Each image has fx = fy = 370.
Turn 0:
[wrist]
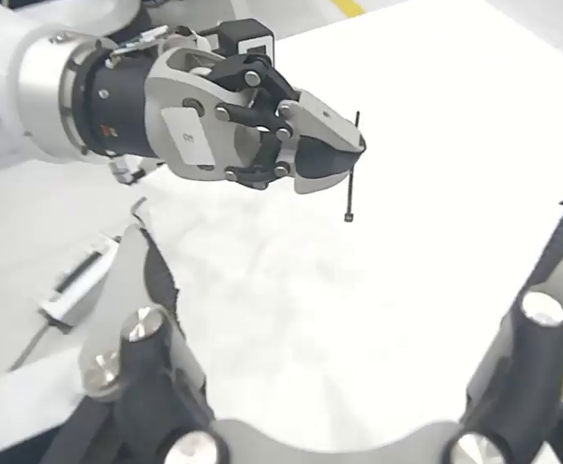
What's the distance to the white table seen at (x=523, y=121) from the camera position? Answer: Maybe 37.8 centimeters.
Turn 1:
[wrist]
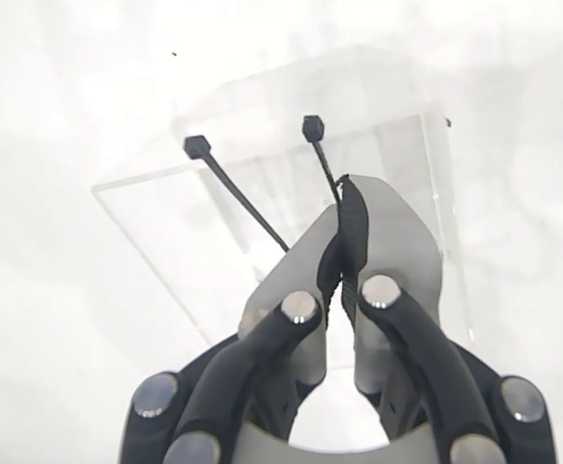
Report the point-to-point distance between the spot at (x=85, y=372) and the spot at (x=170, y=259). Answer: Roughly 13.0 centimeters in a straight line.
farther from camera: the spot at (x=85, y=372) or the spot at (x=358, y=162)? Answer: Probably the spot at (x=85, y=372).
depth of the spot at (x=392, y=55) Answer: Around 10.4 centimeters.
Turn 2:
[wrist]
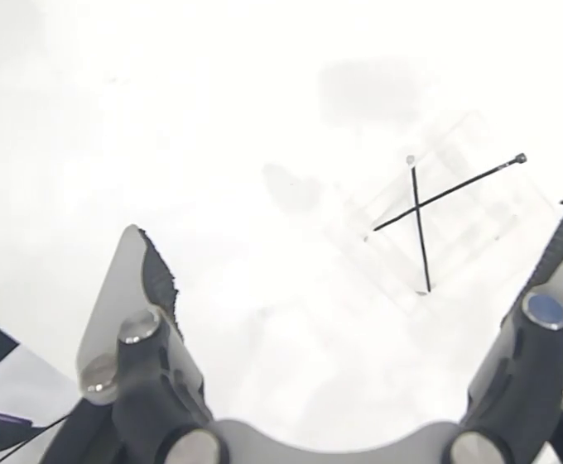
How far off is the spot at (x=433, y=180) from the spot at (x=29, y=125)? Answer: Best guess: 24.7 centimeters.
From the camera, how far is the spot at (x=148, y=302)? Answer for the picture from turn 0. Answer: Close to 9.9 centimeters.
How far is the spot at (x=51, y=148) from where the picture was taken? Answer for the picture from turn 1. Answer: Around 15.8 centimeters.
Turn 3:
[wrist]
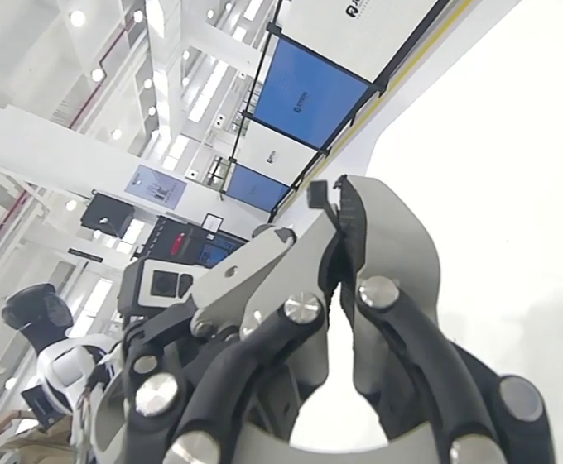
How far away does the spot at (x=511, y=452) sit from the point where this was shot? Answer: About 6.0 centimeters from the camera.
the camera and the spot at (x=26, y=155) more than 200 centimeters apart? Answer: Yes
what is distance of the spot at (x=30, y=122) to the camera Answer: I'd say 371.5 centimeters.
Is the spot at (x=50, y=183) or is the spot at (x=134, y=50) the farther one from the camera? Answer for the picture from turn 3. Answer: the spot at (x=134, y=50)
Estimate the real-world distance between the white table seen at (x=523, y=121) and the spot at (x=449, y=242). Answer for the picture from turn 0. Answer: About 18.9 centimeters apart.
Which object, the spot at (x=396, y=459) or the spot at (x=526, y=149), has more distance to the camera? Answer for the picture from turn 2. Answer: That would be the spot at (x=526, y=149).
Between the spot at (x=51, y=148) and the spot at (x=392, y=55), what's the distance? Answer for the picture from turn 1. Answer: My estimate is 12.9 centimeters.
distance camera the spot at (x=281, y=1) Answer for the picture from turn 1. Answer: Depth: 10.4 centimeters.
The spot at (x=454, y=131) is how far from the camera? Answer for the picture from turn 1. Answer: Roughly 11.4 centimeters.
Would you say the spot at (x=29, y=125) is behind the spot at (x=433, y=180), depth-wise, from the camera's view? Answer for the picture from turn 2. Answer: Yes
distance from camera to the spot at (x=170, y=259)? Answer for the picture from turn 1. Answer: 18.7 centimeters.
